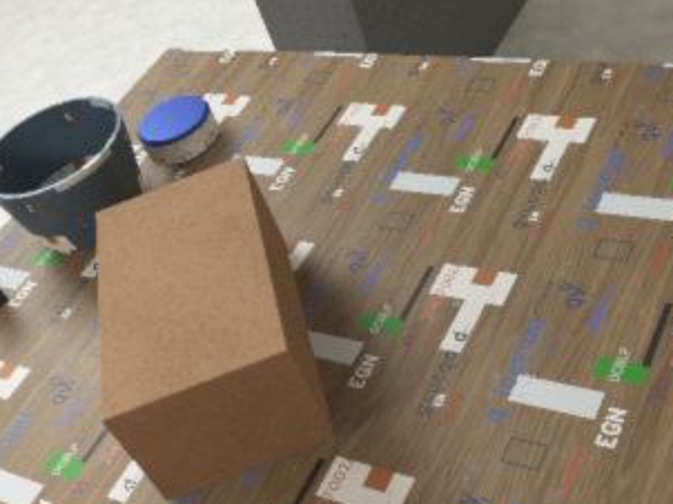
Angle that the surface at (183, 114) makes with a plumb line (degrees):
90
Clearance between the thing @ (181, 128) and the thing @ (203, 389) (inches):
7.2
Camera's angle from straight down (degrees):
50
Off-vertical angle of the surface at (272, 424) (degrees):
0
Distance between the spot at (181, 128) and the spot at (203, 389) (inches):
17.6
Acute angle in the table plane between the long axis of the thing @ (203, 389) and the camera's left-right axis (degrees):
78
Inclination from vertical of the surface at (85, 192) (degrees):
10
